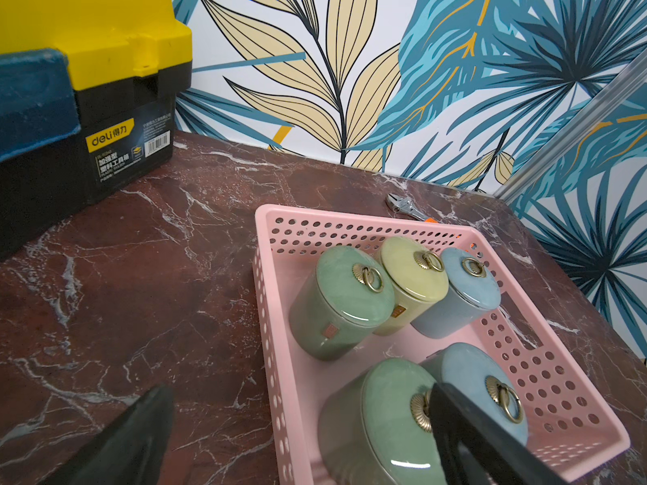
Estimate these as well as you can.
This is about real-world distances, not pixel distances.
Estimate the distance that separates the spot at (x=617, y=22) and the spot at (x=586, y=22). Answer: approx 7.3 cm
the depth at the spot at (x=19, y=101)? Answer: It's 15.7 cm away.
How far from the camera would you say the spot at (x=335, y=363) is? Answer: 29.1 cm, roughly.
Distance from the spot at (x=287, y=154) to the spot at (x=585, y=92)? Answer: Roughly 68.6 cm.
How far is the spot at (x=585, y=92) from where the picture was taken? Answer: It's 65.6 cm away.
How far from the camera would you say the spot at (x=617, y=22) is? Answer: 55.0 cm, roughly.
